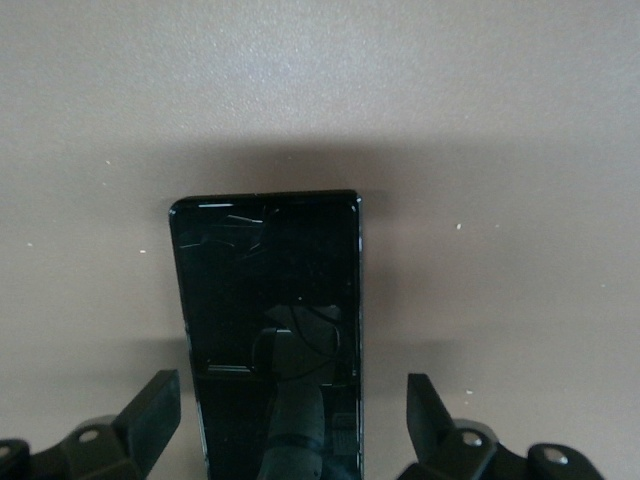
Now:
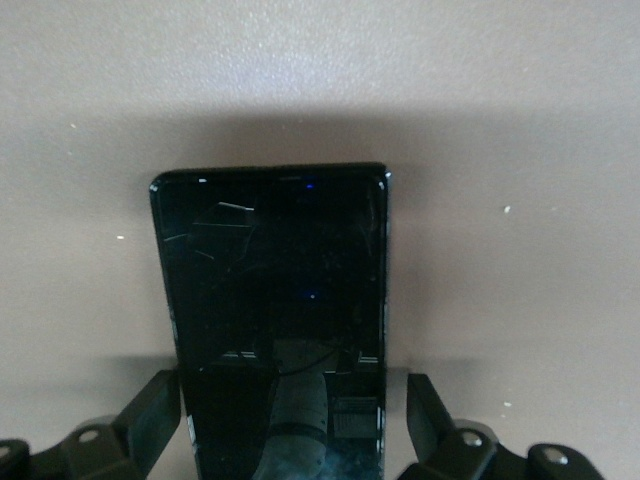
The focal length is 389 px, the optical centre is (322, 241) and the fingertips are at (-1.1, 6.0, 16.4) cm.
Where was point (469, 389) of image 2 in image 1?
[441, 367]
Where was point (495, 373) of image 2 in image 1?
[463, 353]
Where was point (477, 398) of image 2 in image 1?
[448, 375]
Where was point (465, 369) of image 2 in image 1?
[436, 350]
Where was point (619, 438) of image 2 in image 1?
[589, 410]
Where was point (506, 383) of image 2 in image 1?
[474, 361]
